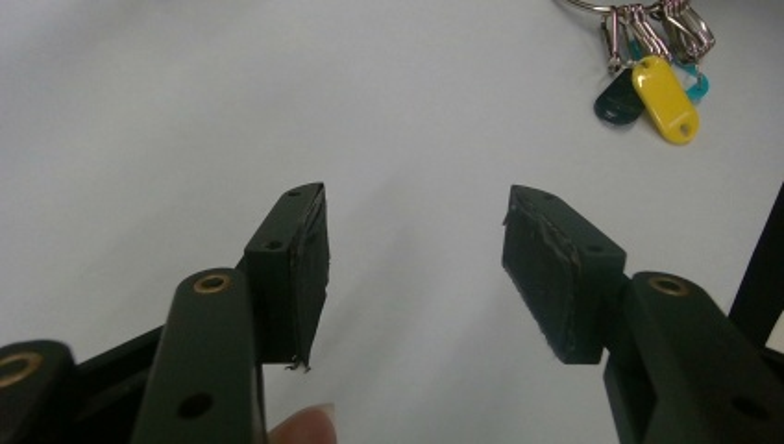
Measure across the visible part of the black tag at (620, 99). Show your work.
Actual size ≈ 2.0 cm
Opposite edges: (608, 87), (637, 116)
Apparent size = √((637 − 608)² + (116 − 87)²) = 41 px
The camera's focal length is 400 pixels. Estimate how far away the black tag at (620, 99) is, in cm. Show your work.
Distance = focal length × actual size / apparent size = 400 × 2.0 / 41 = 19.5 cm
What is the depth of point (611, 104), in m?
0.200
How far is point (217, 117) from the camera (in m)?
0.174
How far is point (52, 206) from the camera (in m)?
0.150
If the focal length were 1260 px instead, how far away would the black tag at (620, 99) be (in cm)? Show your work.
Distance = focal length × actual size / apparent size = 1260 × 2.0 / 41 = 61.5 cm
